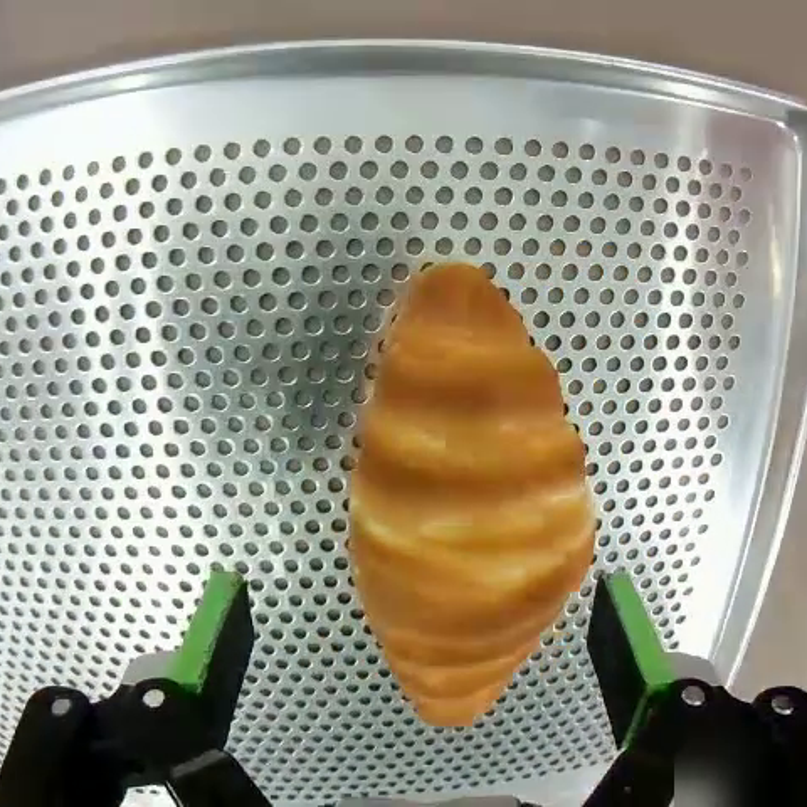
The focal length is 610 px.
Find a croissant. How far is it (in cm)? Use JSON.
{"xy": [471, 488], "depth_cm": 14.1}
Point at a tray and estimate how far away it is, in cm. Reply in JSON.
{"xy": [133, 335], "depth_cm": 15.9}
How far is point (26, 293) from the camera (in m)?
0.150
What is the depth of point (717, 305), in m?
0.178
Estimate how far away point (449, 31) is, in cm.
14.4
